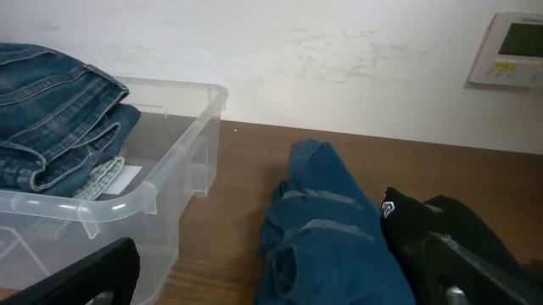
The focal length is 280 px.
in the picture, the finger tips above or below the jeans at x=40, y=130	below
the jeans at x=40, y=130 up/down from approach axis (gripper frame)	3.8 cm down
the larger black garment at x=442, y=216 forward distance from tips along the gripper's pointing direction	17.6 cm
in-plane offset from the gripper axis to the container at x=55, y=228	15.5 cm left / 6.1 cm down
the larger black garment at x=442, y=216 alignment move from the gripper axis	19.2 cm right / 12.1 cm down
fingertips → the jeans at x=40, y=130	35.0 cm
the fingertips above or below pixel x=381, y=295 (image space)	above
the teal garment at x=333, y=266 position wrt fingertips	4.6 cm right / 8.8 cm down / 7.6 cm forward
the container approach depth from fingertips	8.3 cm
